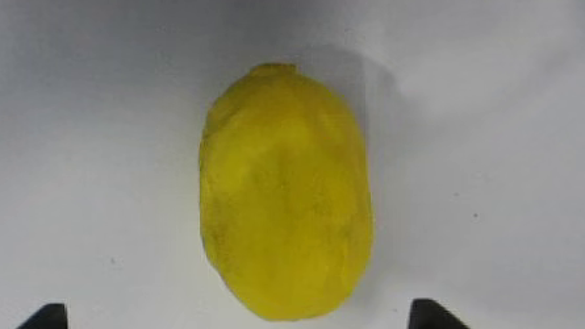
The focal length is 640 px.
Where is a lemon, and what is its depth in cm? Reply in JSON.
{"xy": [287, 215], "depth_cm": 16.1}
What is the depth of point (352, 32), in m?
0.206
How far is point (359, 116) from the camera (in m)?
0.205
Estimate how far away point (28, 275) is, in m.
0.199
